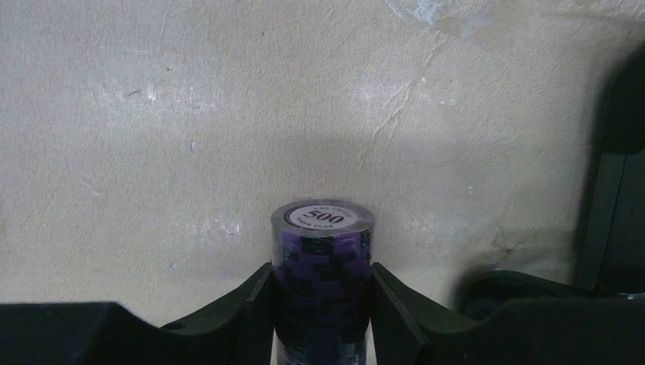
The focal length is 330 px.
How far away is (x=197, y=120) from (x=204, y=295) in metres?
0.082

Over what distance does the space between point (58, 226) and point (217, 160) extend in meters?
0.076

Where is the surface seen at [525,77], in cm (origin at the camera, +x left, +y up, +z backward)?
(-8.2, 4.5, -13.6)

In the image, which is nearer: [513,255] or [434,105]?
[434,105]

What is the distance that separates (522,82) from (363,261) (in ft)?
0.327

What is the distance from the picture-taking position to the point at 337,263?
10.9 centimetres

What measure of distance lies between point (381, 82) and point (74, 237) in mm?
148

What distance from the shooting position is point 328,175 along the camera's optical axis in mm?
143

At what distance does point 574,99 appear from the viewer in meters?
0.139

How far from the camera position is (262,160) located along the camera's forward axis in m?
0.139

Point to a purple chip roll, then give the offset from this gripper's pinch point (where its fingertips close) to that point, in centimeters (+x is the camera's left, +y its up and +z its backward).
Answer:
(322,258), offset (-0.1, 1.3, 3.9)

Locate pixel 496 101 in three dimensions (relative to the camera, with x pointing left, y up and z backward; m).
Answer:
(-0.070, 0.036, -0.138)

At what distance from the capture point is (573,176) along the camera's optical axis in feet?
0.492

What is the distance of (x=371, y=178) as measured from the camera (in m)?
0.144

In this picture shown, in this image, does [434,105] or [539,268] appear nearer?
[434,105]

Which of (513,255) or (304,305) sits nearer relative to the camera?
(304,305)

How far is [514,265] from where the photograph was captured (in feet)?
0.533

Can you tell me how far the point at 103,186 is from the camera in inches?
5.42
